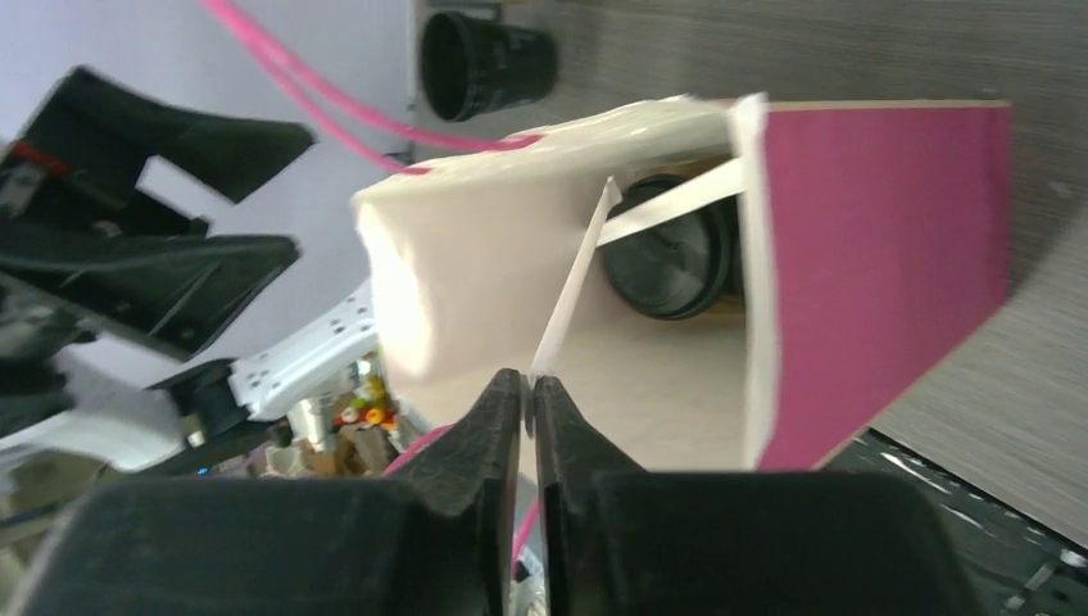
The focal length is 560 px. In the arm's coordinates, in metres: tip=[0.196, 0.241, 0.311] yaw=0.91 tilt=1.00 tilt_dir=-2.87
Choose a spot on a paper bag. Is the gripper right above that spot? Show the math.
Paper bag: at (866, 182)
Spot straight below the gripper: (923, 237)
Offset right in the picture ≈ 0.035 m, ignoring height (the point only appears left of the landing spot because of the viewpoint)
Offset up in the picture ≈ 0.048 m
Picture right, in the arm's axes = (cos(yaw), sin(yaw)) = (cos(0.91), sin(0.91)) = (0.614, 0.790)
Picture up, in the arm's axes = (-sin(yaw), cos(yaw)) = (-0.790, 0.614)
Move = offset right × picture right + offset up × picture up = 0.035 × (0.614, 0.790) + 0.048 × (-0.790, 0.614) = (-0.016, 0.057) m
Target = tip + move = (0.196, 0.241) + (-0.016, 0.057) = (0.180, 0.298) m
Distance to move = √((-0.016)² + 0.057²) = 0.059 m
Lined up (within 0.02 m)? 0.059 ≥ 0.02, so no
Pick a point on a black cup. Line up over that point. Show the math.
Black cup: at (489, 63)
Spot straight below the gripper: (923, 237)
Offset right in the picture ≈ -0.305 m
Offset up in the picture ≈ 0.107 m
Picture right, in the arm's axes = (cos(yaw), sin(yaw)) = (cos(0.91), sin(0.91)) = (0.614, 0.790)
Picture up, in the arm's axes = (-sin(yaw), cos(yaw)) = (-0.790, 0.614)
Move = offset right × picture right + offset up × picture up = -0.305 × (0.614, 0.790) + 0.107 × (-0.790, 0.614) = (-0.272, -0.175) m
Target = tip + move = (0.196, 0.241) + (-0.272, -0.175) = (-0.076, 0.066) m
Distance to move = √((-0.272)² + (-0.175)²) = 0.323 m
Lined up before the move (within 0.02 m)? 0.323 ≥ 0.02, so no
